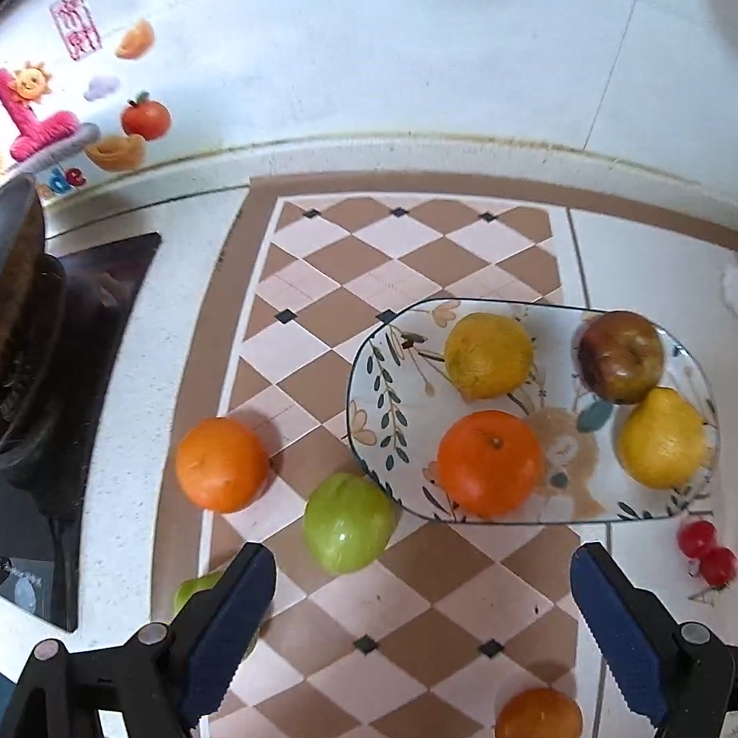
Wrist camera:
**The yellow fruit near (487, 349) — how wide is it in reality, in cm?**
5.6 centimetres.

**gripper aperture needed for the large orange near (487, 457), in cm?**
6.0 centimetres.

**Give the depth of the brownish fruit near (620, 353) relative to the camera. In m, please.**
0.244 metres.

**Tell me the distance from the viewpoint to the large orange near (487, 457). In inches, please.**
9.0 inches.

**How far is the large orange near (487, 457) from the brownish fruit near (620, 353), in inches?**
4.5 inches.

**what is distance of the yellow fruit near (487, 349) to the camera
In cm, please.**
24.7 centimetres.

